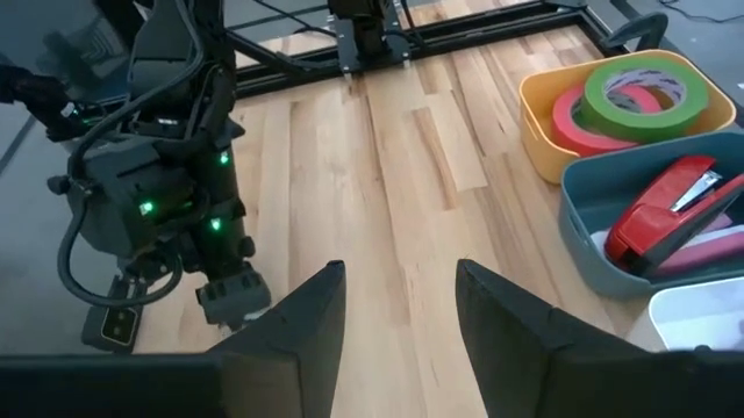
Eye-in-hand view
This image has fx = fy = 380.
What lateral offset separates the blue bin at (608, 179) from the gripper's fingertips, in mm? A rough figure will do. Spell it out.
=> right: two hundred fifty-nine millimetres
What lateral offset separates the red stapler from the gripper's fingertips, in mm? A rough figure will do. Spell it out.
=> right: three hundred four millimetres
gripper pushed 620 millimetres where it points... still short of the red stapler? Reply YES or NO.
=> NO
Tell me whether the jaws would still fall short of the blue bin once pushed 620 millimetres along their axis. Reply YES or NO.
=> NO
